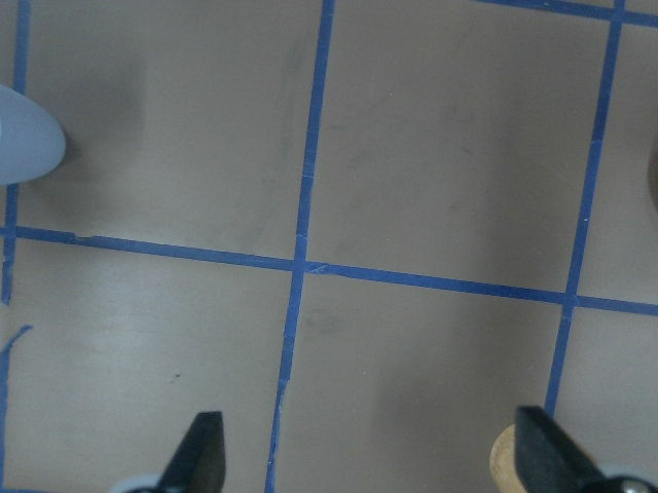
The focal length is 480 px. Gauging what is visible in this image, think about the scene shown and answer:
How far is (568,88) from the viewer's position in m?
0.395

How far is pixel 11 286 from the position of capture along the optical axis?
0.407m

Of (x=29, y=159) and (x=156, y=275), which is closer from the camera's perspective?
(x=29, y=159)

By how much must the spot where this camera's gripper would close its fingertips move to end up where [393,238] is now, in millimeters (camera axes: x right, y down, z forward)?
(41, -64, 247)

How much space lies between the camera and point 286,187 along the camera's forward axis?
1.315ft

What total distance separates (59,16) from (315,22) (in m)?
0.206

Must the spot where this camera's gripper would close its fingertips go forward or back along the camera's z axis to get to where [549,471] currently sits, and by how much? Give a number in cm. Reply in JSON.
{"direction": "back", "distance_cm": 3.8}

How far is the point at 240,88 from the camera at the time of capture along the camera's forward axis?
15.40 inches

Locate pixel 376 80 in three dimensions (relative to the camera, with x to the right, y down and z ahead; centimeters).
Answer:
(3.7, -13.6, 39.2)

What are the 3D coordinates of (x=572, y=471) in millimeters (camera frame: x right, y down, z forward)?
(56, 52, 110)

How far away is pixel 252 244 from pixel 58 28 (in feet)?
0.768

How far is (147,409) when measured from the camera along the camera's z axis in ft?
1.381

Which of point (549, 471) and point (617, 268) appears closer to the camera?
point (549, 471)

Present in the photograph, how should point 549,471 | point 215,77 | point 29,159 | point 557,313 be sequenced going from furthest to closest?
point 557,313, point 215,77, point 29,159, point 549,471

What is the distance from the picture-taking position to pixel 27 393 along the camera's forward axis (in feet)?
1.371

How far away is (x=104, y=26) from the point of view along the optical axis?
384 mm

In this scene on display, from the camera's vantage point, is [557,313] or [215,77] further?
[557,313]

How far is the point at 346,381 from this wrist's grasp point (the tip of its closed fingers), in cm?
26.8

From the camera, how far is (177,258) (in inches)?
16.00

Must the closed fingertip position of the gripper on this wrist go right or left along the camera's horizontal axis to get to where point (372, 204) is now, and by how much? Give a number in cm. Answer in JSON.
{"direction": "right", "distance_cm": 2.3}

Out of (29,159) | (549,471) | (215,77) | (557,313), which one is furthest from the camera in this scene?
(557,313)

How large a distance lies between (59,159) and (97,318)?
0.448 ft

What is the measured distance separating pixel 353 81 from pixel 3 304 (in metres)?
0.352

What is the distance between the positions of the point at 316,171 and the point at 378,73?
94 mm

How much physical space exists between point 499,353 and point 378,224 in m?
0.156

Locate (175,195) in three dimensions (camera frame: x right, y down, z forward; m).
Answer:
(-0.130, -0.043, 0.400)

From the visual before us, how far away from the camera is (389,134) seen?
397 millimetres
